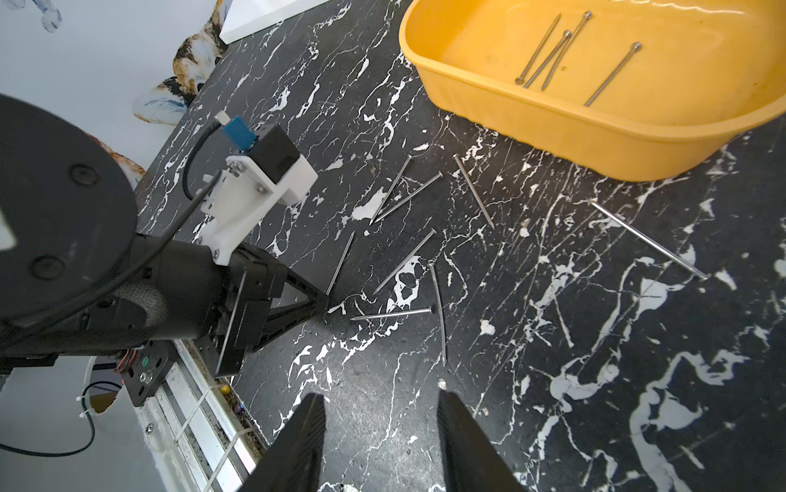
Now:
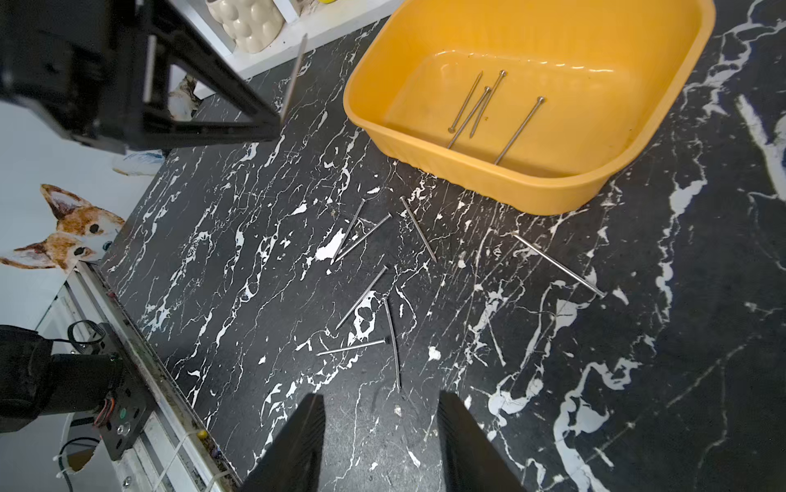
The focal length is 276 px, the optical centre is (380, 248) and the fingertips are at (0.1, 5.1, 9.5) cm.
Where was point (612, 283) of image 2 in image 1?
[715, 263]
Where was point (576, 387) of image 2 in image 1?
[661, 377]
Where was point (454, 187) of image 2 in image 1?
[518, 146]
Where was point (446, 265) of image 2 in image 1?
[506, 232]
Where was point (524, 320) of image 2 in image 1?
[599, 299]
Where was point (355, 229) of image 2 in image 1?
[398, 188]
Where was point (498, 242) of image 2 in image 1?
[571, 211]
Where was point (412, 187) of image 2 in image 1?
[468, 145]
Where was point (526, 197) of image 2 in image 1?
[612, 154]
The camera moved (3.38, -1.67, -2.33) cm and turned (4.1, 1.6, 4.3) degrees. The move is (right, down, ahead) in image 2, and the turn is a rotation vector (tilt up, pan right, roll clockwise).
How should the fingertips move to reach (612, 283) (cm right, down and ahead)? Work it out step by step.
In image 1: (715, 263)
Lens distortion: small
Without the rotation = (715, 263) rotated by (-4.1, -1.6, -4.3) degrees = (698, 258)
Parallax in x = 698 - 612 = 86 px
Pixels from centre = 698 - 380 = 318 px
Depth = (focal length * move right - pixels from centre * move ahead) / parallax = (276 * 3.38 - 318 * (-2.33)) / 86 = (932.88 - (-740.94)) / 86 = 1673.82 / 86 = 19.5 cm
Right of the camera: about 16.5 cm
Down from the camera: about 2.2 cm
Offset = (right, down, depth) - fingertips = (16.5, 2.2, 19.5) - (0.1, 5.1, 9.5) = (16.4, -2.9, 10.0) cm
Between the fingers? no
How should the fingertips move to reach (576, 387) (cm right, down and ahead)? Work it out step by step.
In image 1: (661, 377)
Lens distortion: small
Without the rotation = (661, 377) rotated by (-4.1, -1.6, -4.3) degrees = (664, 376)
Parallax in x = 664 - 576 = 88 px
Pixels from centre = 664 - 380 = 284 px
Depth = (focal length * move right - pixels from centre * move ahead) / parallax = (276 * 3.38 - 284 * (-2.33)) / 88 = (932.88 - (-661.72)) / 88 = 1594.6 / 88 = 18.1 cm
Right of the camera: about 12.9 cm
Down from the camera: about 8.5 cm
Offset = (right, down, depth) - fingertips = (12.9, 8.5, 18.1) - (0.1, 5.1, 9.5) = (12.8, 3.4, 8.6) cm
Between the fingers? no
